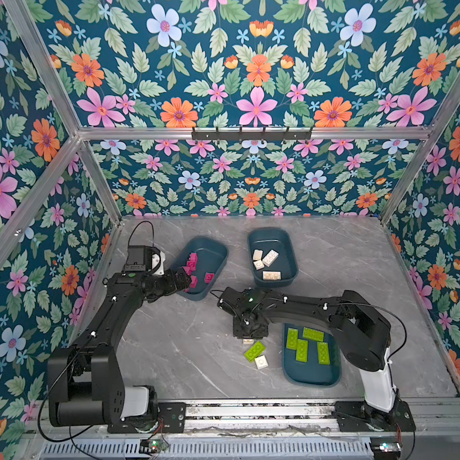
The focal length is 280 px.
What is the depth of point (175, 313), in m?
0.948
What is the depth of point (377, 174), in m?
1.099
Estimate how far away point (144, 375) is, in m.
0.827
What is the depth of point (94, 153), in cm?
102.1
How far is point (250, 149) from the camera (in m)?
1.013
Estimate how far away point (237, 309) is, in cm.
70.4
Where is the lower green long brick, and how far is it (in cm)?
(258, 347), 87.0 cm
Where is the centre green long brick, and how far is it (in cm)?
(293, 338), 88.4 cm
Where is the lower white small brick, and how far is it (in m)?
(261, 362), 0.837 m
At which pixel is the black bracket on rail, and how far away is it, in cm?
(240, 136), 93.3 cm
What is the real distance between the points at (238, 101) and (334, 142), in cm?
37.1
